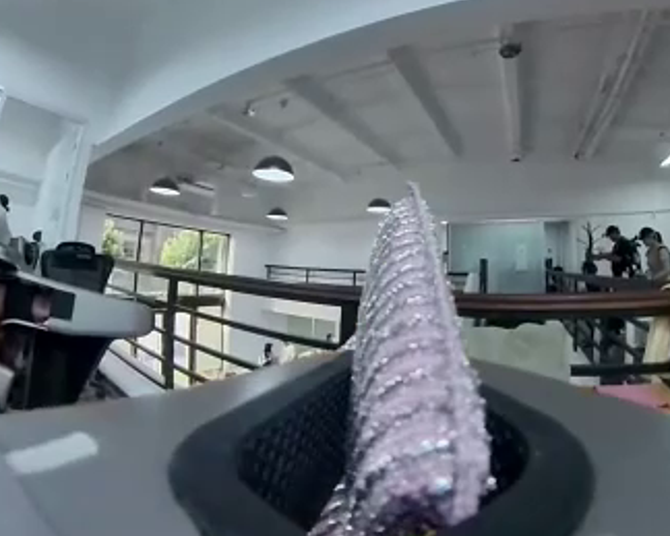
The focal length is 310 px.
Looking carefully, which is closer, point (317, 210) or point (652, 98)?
point (652, 98)

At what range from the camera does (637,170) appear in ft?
12.139

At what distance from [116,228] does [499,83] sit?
711.3 centimetres

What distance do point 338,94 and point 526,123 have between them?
2988 mm

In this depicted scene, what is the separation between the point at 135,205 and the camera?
5.530m

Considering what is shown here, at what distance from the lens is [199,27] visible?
1.929m

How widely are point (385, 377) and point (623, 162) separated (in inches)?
255.82

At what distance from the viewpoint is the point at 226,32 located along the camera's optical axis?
5.621 ft

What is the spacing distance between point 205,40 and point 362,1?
1349 mm

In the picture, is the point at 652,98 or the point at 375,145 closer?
the point at 652,98

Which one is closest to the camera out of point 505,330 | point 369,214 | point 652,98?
point 505,330

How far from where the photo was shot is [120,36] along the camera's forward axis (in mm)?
2720

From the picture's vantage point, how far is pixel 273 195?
6.925 m

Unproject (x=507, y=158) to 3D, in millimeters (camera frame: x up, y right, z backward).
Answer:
(1969, 3214, -4982)

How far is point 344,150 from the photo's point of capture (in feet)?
17.888

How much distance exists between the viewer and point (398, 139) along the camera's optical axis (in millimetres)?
5107

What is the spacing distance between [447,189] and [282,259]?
155.41 inches

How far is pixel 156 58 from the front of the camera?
90.41 inches

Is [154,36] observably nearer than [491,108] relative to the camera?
Yes

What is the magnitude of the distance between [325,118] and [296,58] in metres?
3.233

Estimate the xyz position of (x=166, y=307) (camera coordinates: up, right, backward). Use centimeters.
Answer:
(-26.3, -102.1, -186.6)

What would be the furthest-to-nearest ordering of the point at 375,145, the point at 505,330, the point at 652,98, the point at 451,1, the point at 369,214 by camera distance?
1. the point at 369,214
2. the point at 375,145
3. the point at 652,98
4. the point at 451,1
5. the point at 505,330

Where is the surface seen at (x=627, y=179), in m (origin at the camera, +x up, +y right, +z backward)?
(1.313, 5.047, -3.829)
